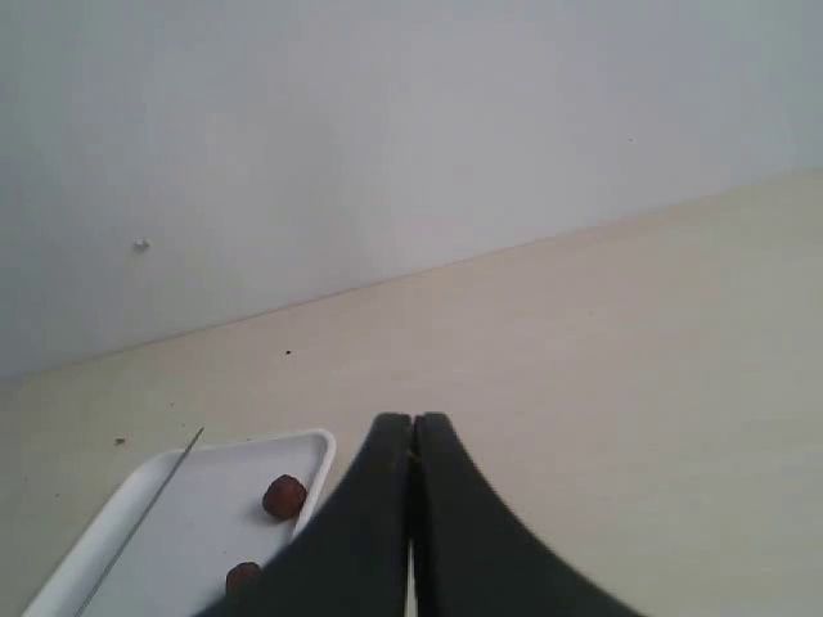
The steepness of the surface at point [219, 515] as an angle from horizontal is 0 degrees.
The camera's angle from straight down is 64 degrees.
